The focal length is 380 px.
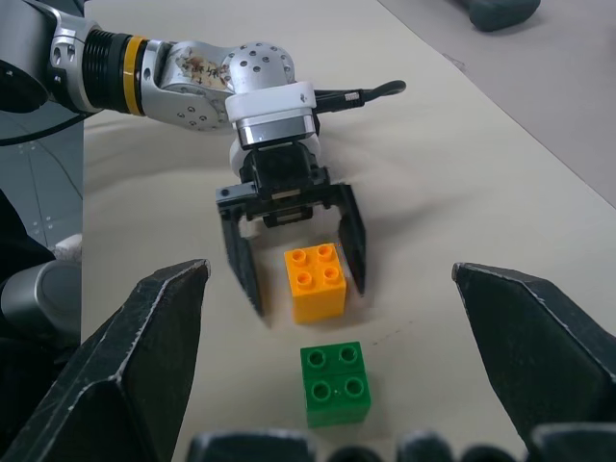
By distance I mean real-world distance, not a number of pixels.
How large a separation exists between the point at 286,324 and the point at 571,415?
0.180 m

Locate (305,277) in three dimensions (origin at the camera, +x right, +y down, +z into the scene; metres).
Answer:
(0.001, 0.026, 0.214)

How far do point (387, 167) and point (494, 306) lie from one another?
0.797 ft

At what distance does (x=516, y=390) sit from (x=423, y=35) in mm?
485

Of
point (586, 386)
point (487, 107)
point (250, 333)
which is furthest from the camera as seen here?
point (487, 107)

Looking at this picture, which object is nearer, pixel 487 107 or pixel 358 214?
pixel 358 214

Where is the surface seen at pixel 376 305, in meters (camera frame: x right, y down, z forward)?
(0.045, 0.046, 0.240)

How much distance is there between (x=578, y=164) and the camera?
1.041 feet

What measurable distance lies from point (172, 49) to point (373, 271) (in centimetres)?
21.3

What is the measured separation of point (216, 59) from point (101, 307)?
0.189 m

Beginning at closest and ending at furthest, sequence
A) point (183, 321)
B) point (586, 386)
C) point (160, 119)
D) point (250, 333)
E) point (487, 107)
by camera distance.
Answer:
point (586, 386) < point (183, 321) < point (250, 333) < point (160, 119) < point (487, 107)

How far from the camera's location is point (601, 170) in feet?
1.026

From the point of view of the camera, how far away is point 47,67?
0.268m

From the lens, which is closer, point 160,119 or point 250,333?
point 250,333

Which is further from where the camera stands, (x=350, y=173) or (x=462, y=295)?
(x=350, y=173)

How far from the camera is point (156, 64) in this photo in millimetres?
270

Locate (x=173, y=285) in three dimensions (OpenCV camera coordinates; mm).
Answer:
(-27, 11, 79)

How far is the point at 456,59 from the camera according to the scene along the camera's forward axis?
1.408 feet

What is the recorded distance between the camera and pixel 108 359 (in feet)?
0.195

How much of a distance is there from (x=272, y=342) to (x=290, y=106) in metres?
0.139

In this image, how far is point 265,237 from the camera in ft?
0.908

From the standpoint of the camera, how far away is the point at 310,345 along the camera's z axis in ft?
0.740

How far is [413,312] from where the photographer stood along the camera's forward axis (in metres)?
0.237
